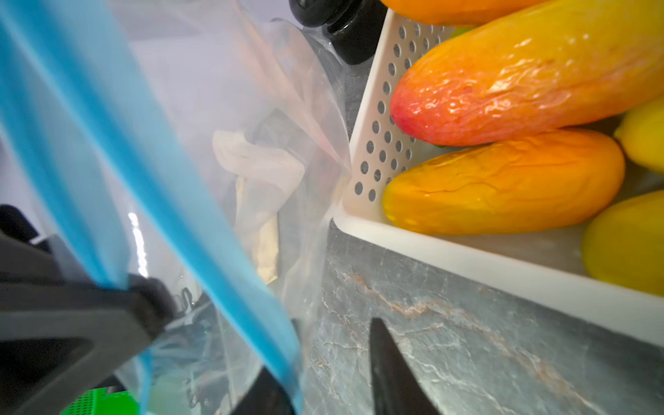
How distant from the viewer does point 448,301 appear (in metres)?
0.17

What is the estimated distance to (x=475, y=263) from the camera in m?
0.09

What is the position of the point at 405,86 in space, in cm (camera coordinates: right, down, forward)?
(4.1, -6.1, 13.0)

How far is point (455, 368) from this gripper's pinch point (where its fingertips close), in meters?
0.11

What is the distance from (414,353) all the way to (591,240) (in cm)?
12.5

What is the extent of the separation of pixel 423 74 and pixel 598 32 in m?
0.06

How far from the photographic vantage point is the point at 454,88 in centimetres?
11.2

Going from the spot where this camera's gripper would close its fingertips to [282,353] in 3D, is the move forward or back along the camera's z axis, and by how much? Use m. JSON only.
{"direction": "back", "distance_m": 0.024}

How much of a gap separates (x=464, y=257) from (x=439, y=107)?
0.232 feet

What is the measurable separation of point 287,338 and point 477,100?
0.397ft

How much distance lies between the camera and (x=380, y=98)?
17.1 centimetres

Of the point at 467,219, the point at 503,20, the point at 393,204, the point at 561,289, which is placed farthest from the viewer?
the point at 393,204

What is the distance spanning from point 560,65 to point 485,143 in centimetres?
4.1

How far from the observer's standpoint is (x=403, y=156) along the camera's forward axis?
0.625ft

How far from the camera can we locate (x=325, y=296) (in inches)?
9.78

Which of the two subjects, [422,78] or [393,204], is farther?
[393,204]

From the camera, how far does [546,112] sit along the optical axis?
98 mm

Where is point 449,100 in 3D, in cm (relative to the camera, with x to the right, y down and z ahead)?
(5.7, -4.7, 11.4)

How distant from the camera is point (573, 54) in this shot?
0.09 meters

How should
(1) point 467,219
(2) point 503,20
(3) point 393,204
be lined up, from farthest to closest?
(3) point 393,204 → (1) point 467,219 → (2) point 503,20

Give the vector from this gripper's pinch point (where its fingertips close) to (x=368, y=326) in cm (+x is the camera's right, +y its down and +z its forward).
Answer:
(3.0, 5.1, 10.9)

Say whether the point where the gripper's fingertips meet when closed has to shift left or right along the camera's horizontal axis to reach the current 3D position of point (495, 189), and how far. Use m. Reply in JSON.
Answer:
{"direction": "right", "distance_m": 0.082}

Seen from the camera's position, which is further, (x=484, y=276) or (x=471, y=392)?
(x=471, y=392)

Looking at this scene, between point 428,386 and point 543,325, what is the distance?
0.08 metres

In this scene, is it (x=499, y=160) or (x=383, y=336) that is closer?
(x=383, y=336)

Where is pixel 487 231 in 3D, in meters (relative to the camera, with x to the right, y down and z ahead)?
(0.087, 0.015, 0.130)

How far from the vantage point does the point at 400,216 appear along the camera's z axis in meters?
0.16
